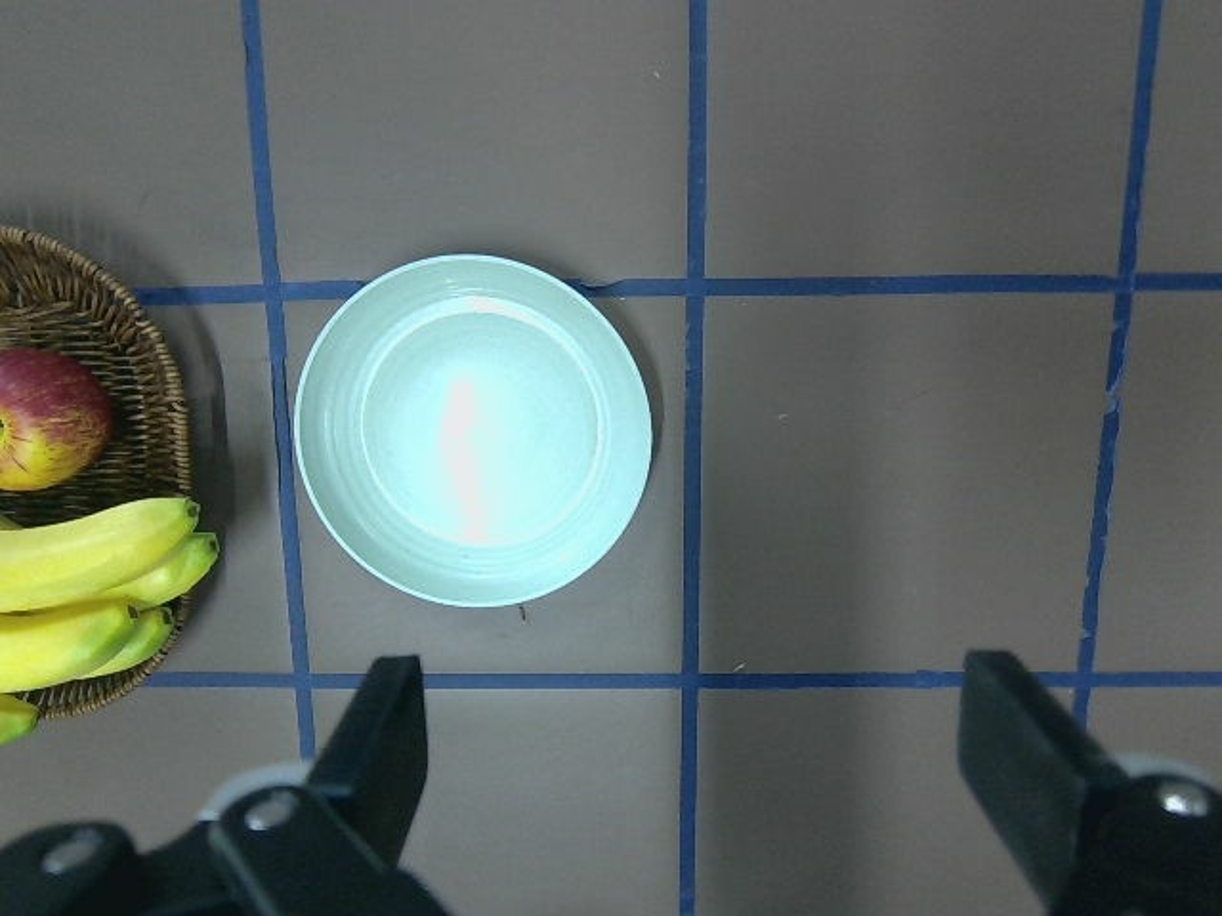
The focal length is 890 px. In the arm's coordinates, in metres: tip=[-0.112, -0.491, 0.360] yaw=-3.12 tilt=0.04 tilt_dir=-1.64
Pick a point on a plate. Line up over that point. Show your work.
Plate: pixel (472, 439)
Where the gripper would land: (658, 416)
Offset right in the picture ≈ -0.106 m
Offset up in the picture ≈ -0.011 m
Picture right, in the arm's axes = (cos(yaw), sin(yaw)) = (cos(-3.12), sin(-3.12)) = (-1.000, -0.022)
Picture up, in the arm's axes = (-sin(yaw), cos(yaw)) = (0.022, -1.000)
Move = offset right × picture right + offset up × picture up = -0.106 × (-1.000, -0.022) + (-0.011) × (0.022, -1.000) = (0.106, 0.013) m
New position = tip + move = (-0.112, -0.491) + (0.106, 0.013) = (-0.006, -0.478) m
Distance to move = √(0.106² + 0.013²) = 0.107 m
Lined up before moving (within 0.02 m)? 0.107 ≥ 0.02, so no
